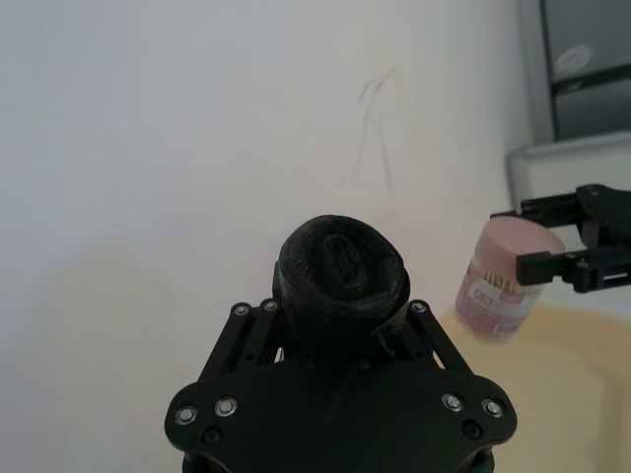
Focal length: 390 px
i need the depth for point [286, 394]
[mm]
113 mm.

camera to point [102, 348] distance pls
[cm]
24.2 cm.

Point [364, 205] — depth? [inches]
19.0 in.

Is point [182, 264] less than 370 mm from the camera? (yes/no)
Yes.

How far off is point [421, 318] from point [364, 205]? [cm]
34.3 cm.

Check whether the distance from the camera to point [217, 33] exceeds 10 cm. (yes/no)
Yes.

